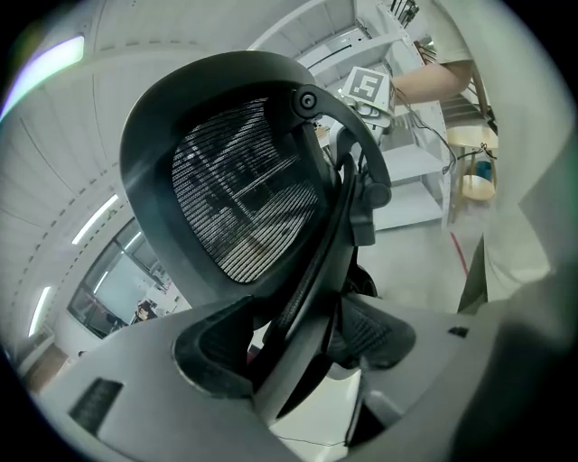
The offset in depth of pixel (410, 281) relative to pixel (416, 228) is -206 mm.
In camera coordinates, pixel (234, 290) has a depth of 105 mm.
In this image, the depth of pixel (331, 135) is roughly 247 mm.
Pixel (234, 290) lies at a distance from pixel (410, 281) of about 1194 mm.
